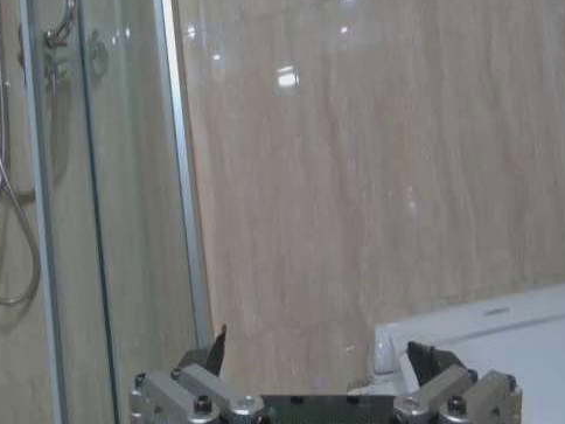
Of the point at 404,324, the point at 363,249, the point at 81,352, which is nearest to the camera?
the point at 81,352

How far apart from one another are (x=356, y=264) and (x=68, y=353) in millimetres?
610

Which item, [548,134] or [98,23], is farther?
[548,134]

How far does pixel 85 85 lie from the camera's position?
60.5 cm

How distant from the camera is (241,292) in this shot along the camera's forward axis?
938mm

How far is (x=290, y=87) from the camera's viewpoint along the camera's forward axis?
0.995 meters

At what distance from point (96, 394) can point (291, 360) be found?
449 mm

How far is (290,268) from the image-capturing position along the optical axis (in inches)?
36.70

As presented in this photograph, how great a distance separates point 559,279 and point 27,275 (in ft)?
4.407

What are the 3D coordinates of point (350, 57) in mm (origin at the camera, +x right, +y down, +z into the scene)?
(178, -297, 985)

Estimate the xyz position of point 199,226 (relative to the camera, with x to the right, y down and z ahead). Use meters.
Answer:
(-0.209, 0.027, 0.977)

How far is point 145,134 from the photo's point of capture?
2.847 feet

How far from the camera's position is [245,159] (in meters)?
0.983

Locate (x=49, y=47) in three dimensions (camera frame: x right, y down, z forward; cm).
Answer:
(-34.0, -18.0, 58.5)

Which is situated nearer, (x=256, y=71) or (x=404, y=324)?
(x=404, y=324)

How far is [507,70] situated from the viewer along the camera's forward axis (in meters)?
0.929

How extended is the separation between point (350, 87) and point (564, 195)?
1.808ft

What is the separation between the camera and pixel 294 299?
0.920m

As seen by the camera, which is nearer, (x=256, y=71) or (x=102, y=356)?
(x=102, y=356)

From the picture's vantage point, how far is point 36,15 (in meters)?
0.580

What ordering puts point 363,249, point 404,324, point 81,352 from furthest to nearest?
1. point 363,249
2. point 404,324
3. point 81,352

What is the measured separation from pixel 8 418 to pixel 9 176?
480mm

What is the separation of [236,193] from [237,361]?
0.310m
